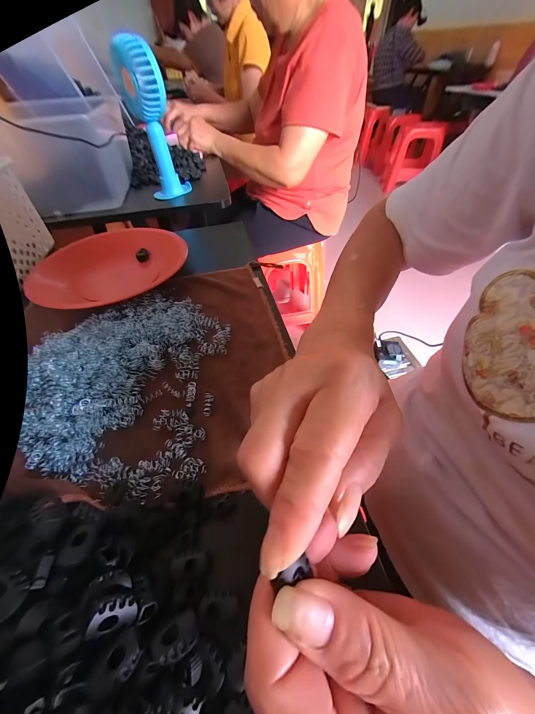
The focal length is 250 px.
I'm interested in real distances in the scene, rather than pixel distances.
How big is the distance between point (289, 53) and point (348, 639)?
1.069 m

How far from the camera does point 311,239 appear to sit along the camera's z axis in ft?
2.950

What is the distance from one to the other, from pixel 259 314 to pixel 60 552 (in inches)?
9.59

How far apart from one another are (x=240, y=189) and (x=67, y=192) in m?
0.693

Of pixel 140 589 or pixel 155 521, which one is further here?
pixel 155 521

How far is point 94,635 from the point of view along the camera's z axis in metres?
0.116

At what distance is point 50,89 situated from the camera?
57.0 cm

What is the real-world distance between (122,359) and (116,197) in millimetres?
487

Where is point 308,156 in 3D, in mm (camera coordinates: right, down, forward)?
(111, -539, 681)

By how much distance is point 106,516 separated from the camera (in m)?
0.159

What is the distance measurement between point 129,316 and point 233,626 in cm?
27.0

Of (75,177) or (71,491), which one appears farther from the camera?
(75,177)

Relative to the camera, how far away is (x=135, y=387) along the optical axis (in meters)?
0.232

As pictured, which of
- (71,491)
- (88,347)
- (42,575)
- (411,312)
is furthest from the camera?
(411,312)

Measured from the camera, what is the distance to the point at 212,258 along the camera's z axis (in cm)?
52.0

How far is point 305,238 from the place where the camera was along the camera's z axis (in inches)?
35.07

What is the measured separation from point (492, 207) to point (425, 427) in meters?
0.197

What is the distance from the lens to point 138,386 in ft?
0.763

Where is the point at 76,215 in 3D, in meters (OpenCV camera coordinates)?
(-0.388, -0.286, 0.513)

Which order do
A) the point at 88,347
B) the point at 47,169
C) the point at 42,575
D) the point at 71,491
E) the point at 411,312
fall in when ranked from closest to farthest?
the point at 42,575, the point at 71,491, the point at 88,347, the point at 47,169, the point at 411,312

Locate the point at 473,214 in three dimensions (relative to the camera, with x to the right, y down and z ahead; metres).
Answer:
(0.172, -0.119, 0.211)

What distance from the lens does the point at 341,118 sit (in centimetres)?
66.5
